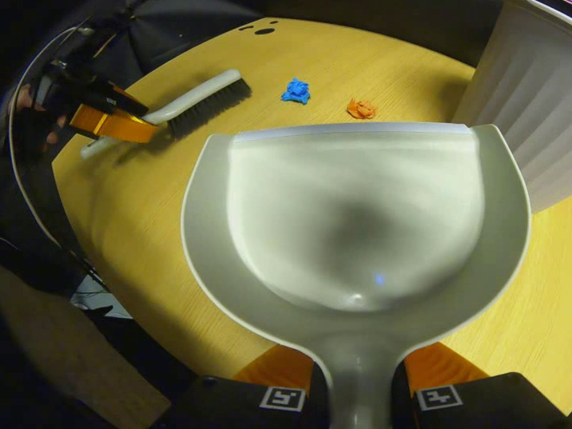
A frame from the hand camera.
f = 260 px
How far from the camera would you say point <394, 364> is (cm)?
That's 8.3 cm.
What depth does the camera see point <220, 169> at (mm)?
177 mm from the camera.
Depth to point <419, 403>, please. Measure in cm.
Its depth is about 4.9 cm.
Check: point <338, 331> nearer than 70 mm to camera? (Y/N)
N.
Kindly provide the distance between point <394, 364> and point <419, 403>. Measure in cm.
Roughly 3.5 cm in a straight line.
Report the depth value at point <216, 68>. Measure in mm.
472 mm from the camera.
